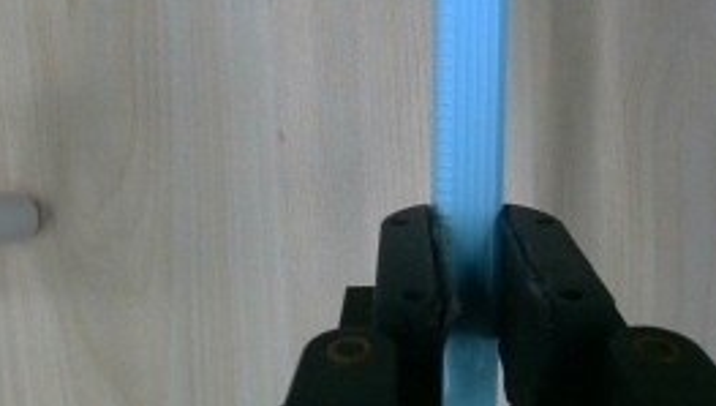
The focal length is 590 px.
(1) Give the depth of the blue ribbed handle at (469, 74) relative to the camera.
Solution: 8.1 cm
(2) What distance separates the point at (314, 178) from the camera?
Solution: 19.1 cm
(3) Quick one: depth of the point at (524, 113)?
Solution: 17.5 cm
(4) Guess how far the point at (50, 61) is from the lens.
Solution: 21.0 cm
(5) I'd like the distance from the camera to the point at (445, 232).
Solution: 8.6 cm
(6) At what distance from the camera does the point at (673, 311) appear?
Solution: 16.8 cm
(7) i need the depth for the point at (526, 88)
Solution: 17.4 cm
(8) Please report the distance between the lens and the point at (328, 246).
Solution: 19.2 cm
